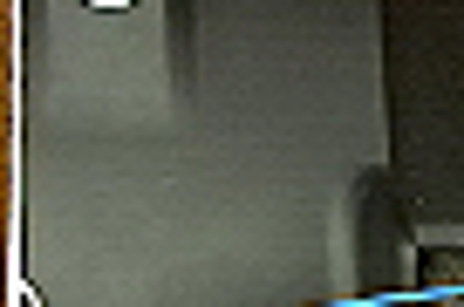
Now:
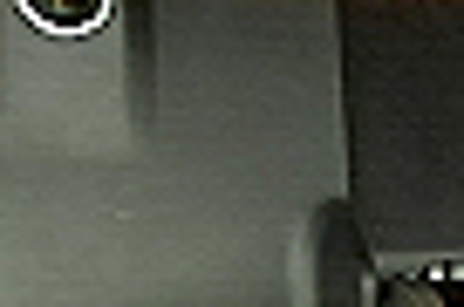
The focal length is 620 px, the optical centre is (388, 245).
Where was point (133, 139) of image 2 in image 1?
[175, 109]
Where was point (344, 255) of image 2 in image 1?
[384, 224]
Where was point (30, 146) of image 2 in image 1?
[77, 117]
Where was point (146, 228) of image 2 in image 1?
[188, 197]
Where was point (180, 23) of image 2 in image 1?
out of view
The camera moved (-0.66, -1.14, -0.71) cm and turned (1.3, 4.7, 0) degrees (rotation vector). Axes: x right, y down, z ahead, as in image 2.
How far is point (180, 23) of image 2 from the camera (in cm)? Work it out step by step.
Same point in image 1: out of view, so can't triangulate
Estimated depth ~ 40.7 cm
